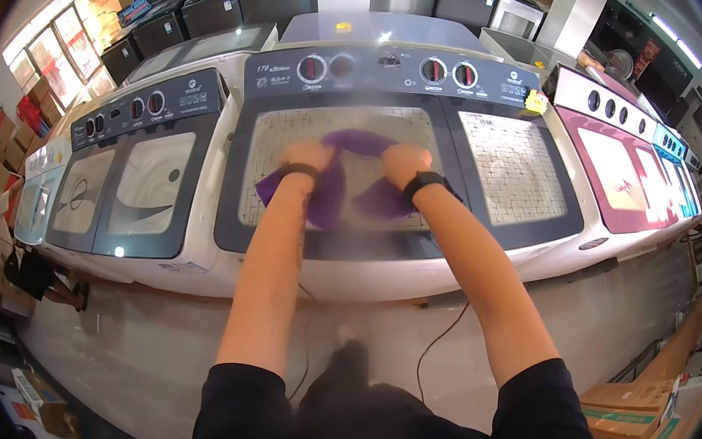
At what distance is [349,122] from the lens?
56.6 cm

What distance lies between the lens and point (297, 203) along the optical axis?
0.341 metres

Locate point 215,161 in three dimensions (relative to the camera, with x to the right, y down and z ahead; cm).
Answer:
(-34.3, -14.8, 59.1)

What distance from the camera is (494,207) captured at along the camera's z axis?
49.1 cm

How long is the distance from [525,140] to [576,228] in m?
0.271

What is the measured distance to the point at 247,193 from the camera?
0.498 metres

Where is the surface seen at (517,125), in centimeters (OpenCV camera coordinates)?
(45.5, -25.8, 57.6)

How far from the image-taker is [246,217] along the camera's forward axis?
479mm

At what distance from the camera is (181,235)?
0.467 metres

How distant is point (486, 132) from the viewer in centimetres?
56.2

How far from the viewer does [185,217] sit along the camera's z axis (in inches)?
19.01

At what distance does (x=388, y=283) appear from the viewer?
122.1cm

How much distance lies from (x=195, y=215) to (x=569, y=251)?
1016mm

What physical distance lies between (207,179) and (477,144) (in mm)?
652

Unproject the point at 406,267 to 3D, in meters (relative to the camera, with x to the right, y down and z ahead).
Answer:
(0.261, 0.226, 1.192)
